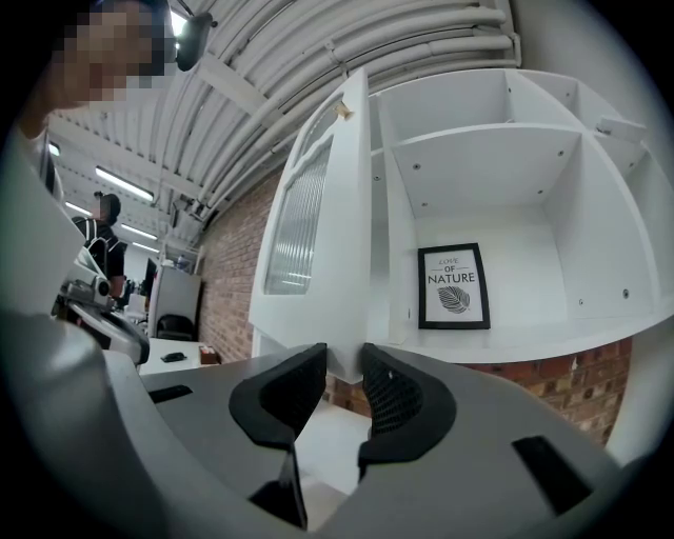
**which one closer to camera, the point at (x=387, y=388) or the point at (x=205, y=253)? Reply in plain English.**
The point at (x=387, y=388), it seems.

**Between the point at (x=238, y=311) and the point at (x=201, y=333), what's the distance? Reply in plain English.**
About 112.4 cm.

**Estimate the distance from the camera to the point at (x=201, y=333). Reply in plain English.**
Somewhere near 141.8 cm.

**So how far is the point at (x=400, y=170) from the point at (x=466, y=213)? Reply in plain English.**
Roughly 22.7 cm.

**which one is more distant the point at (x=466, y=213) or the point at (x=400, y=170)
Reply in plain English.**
The point at (x=466, y=213) is more distant.

